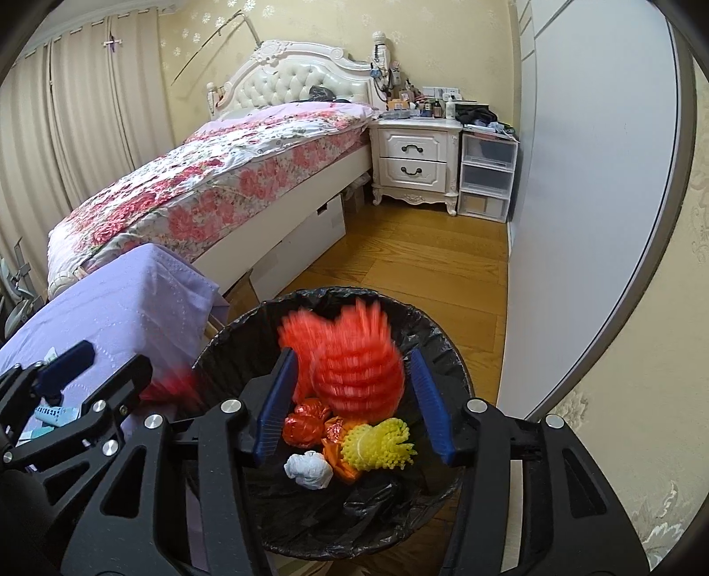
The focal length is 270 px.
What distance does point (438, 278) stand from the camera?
3.790 ft

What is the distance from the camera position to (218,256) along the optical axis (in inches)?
30.66

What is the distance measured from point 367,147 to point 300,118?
0.458 meters

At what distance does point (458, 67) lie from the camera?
1.263 m

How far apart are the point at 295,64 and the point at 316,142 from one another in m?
1.253

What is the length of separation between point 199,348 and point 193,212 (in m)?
0.510

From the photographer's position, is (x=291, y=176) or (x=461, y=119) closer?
(x=291, y=176)

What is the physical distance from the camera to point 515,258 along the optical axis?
1018 millimetres

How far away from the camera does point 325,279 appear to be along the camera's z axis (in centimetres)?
122.2

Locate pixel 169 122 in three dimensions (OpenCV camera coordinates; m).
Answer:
(-2.102, -1.850, 2.142)

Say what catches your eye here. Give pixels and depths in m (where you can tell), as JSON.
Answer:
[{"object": "red wrapper", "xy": [304, 423], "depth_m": 0.265}, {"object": "black bag", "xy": [248, 319], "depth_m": 0.291}, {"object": "yellow foam net", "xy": [381, 443]}, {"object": "blurred red foam net", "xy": [355, 368]}]

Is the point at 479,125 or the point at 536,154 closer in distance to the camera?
the point at 536,154

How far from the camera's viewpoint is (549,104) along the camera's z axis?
506 millimetres

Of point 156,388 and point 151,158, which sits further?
point 151,158

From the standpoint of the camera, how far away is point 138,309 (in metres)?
0.212

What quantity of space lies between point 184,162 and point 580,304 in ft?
4.206

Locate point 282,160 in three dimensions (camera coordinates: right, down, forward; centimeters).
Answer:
(-27.2, -46.3, 91.2)

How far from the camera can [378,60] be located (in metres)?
1.361
